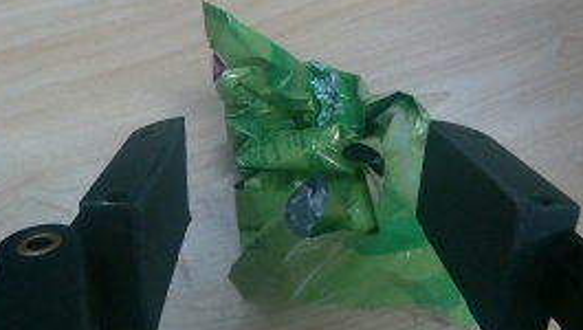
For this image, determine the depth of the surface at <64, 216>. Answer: It's roughly 18.2 centimeters from the lens.
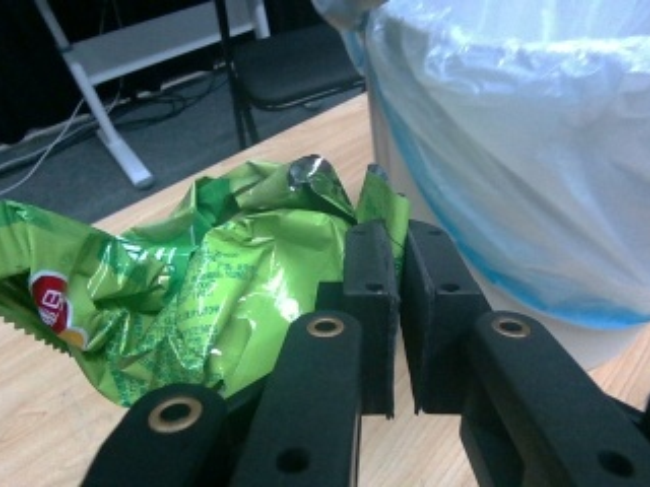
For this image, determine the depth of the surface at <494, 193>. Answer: It's roughly 17.1 centimeters from the lens.
